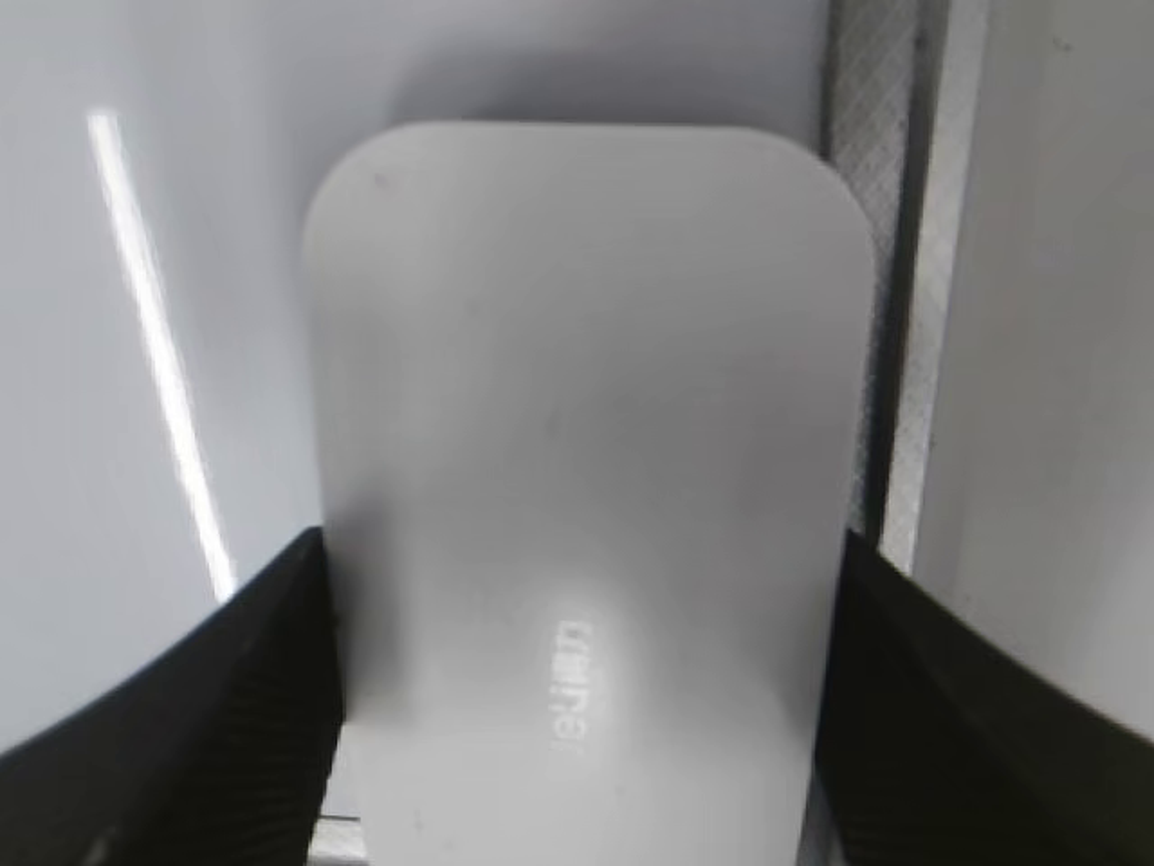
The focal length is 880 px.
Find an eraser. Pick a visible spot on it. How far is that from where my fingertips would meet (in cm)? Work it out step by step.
Where the fingertips would meet: at (572, 585), depth ≈ 12.1 cm
Eraser: at (577, 361), depth ≈ 9.6 cm
Ahead = object depth - fingertip depth = 9.6 - 12.1 = -2.5 cm
Right of the fingertips ≈ 0.1 cm
Down from the fingertips ≈ -3.0 cm
Distance = √(ahead² + right² + down²) = √((-2.5)² + 0.1² + (-3.0)²) = 3.9 cm
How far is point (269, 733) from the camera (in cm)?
8.6
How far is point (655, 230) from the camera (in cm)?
9.1
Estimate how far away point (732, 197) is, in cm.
8.9
